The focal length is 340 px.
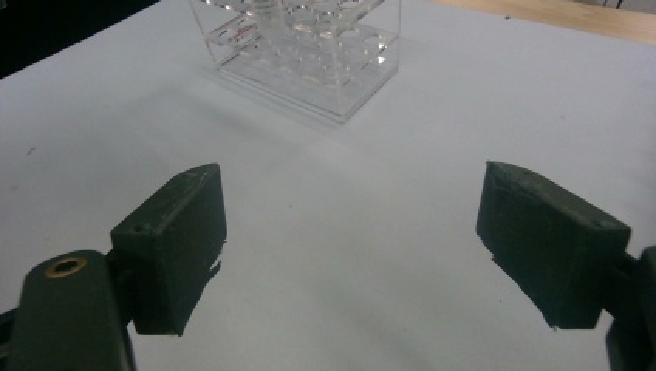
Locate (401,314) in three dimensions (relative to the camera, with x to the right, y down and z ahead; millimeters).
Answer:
(36, 64, 166)

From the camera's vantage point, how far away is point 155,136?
0.889 ft

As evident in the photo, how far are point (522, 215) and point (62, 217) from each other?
0.271 m

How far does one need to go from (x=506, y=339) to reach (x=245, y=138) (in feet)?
0.684

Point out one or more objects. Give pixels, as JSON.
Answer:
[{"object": "clear plastic rack", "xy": [305, 57]}]

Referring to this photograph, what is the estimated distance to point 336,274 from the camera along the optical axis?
18.2 centimetres

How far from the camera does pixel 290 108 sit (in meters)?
0.274

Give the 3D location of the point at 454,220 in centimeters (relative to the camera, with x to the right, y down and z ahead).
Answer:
(7.3, 2.0, 19.5)

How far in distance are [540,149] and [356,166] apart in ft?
0.397

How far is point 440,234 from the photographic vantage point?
190mm

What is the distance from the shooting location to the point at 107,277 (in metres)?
0.061

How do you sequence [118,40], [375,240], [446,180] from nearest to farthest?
[375,240] → [446,180] → [118,40]

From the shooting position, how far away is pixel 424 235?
0.627 feet

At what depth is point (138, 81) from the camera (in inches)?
12.85

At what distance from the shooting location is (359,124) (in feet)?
0.833

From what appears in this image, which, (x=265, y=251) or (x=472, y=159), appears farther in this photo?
(x=472, y=159)

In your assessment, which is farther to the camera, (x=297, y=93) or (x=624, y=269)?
(x=297, y=93)

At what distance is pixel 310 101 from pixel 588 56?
0.230m
